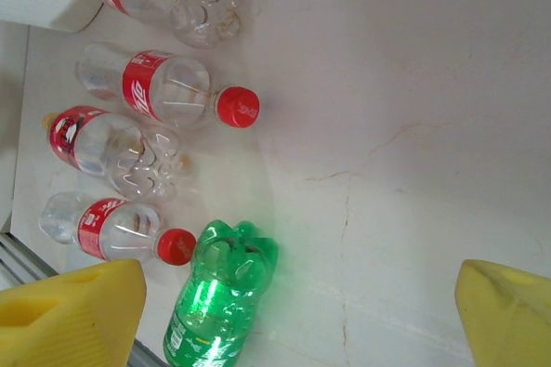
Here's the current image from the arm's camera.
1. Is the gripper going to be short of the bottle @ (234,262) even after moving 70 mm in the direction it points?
yes
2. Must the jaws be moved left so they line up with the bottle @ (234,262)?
yes
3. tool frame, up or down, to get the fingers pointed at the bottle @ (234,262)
down
